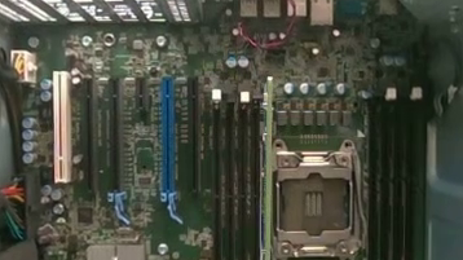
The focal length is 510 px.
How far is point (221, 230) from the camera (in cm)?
41.2
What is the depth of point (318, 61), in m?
0.414
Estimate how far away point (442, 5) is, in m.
0.326
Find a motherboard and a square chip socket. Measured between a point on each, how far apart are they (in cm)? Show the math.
Motherboard: pixel (146, 117), depth ≈ 41.0 cm
Square chip socket: pixel (316, 183), depth ≈ 41.3 cm
Gap in the image plane ≈ 14.7 cm
Depth gap = 41.3 − 41.0 = 0.3 cm
Distance = √(gap in the image plane² + depth gap²) = √(14.7² + 0.3²) = 14.7 cm
